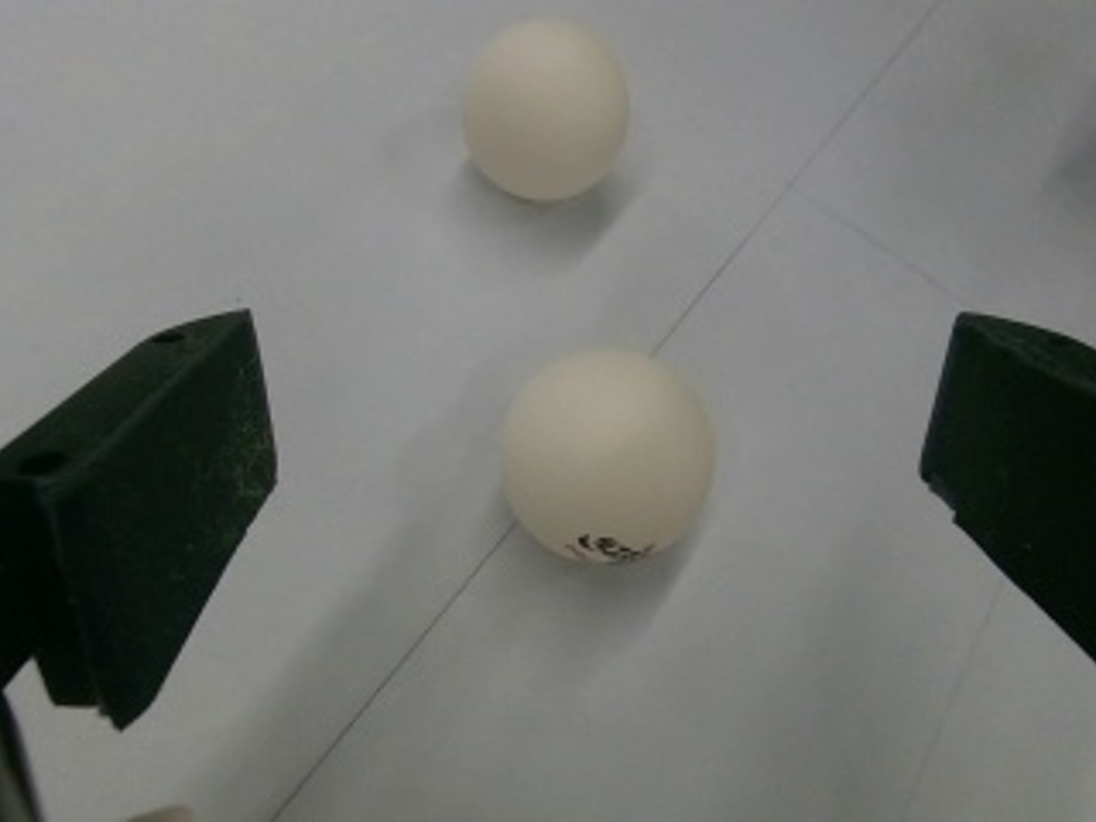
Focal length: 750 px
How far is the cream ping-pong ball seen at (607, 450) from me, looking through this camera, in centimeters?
Somewhere near 12.2 centimeters.
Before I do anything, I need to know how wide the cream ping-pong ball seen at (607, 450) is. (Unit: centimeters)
About 3.8 centimeters, judging by the image.
